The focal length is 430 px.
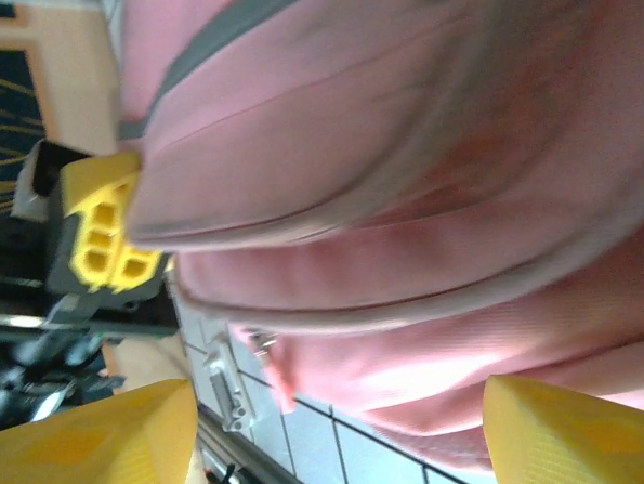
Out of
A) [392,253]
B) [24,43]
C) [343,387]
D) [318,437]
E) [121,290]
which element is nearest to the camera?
[392,253]

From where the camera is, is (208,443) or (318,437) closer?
(318,437)

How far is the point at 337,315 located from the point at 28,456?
6.8 cm

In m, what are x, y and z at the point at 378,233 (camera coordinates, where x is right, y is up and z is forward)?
(0.014, 0.002, 0.108)

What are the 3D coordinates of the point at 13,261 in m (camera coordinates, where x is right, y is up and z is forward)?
(-0.155, -0.010, 0.215)

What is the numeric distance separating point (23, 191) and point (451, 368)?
0.263 metres

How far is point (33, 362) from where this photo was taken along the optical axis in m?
0.232

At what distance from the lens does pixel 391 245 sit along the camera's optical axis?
106 mm

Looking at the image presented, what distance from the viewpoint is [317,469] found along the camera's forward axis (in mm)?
402

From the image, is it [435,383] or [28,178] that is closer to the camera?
[435,383]

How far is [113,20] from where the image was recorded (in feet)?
2.013

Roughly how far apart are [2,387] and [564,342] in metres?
0.277

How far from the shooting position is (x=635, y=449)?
0.209 ft

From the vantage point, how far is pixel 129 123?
21.1 cm

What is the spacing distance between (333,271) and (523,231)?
0.047 metres

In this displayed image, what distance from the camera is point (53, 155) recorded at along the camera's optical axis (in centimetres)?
26.4

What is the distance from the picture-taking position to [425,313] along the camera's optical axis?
3.98 inches

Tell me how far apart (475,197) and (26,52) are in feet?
2.565

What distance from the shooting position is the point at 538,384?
83 millimetres

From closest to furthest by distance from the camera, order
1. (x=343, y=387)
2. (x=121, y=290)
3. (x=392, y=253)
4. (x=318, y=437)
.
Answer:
(x=392, y=253)
(x=343, y=387)
(x=121, y=290)
(x=318, y=437)

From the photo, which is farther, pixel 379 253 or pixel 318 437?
pixel 318 437

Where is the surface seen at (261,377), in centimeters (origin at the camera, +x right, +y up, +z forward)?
(-6.5, -14.6, 46.2)
